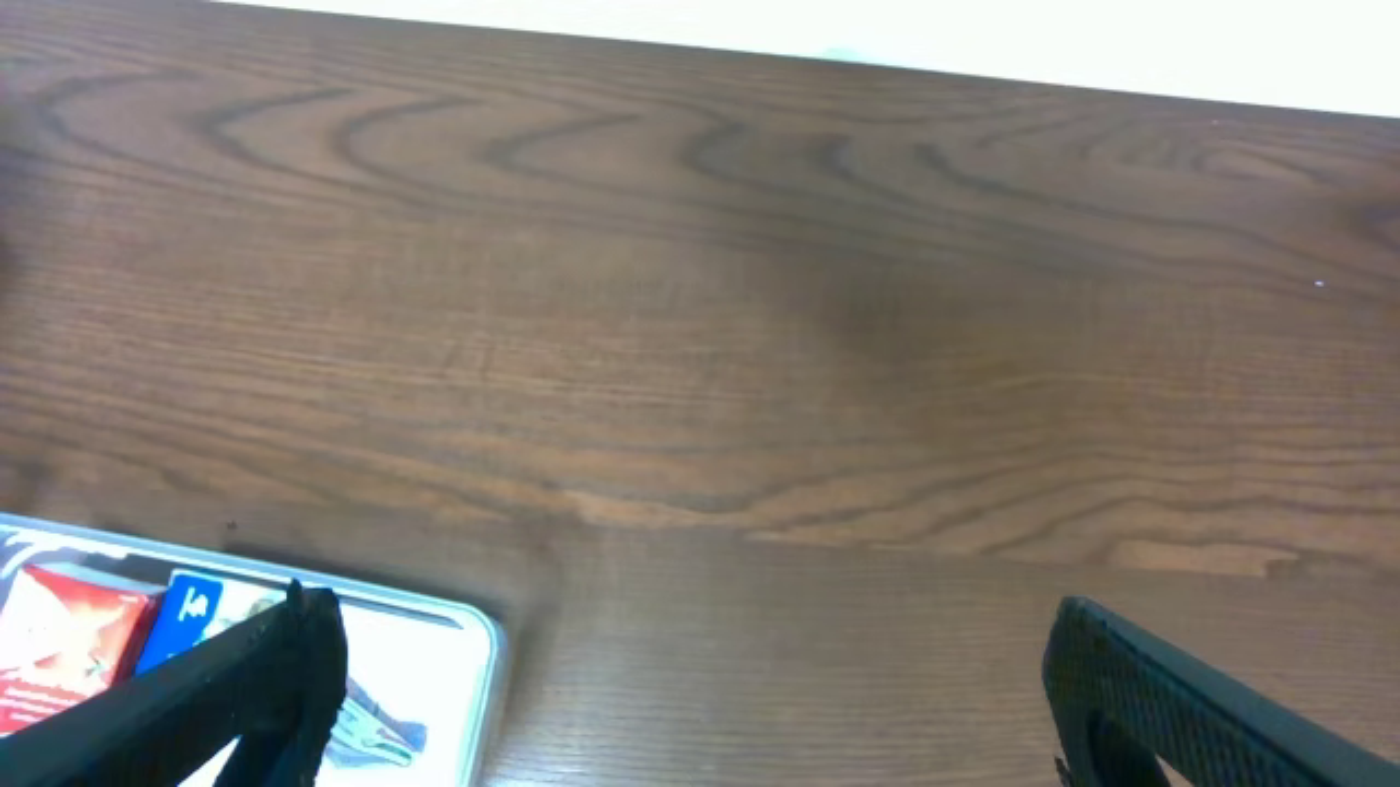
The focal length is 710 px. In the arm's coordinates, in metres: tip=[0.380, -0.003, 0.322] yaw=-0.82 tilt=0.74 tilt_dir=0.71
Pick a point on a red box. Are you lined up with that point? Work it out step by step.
Red box: pixel (79, 613)
Going straight down, the gripper lands at: (672, 628)
Gap right in the picture ≈ -0.296 m
Gap up in the picture ≈ 0.004 m
Picture right, in the arm's axes = (cos(yaw), sin(yaw)) = (cos(-0.82), sin(-0.82)) = (0.682, -0.731)
Picture up, in the arm's axes = (-sin(yaw), cos(yaw)) = (0.731, 0.682)
Move = gap right × picture right + gap up × picture up = -0.296 × (0.682, -0.731) + 0.004 × (0.731, 0.682) = (-0.199, 0.219) m
New position = tip + move = (0.380, -0.003) + (-0.199, 0.219) = (0.181, 0.216) m
Length of the move = √((-0.199)² + 0.219²) = 0.296 m
Lined up (within 0.02 m)? 0.296 ≥ 0.02, so no
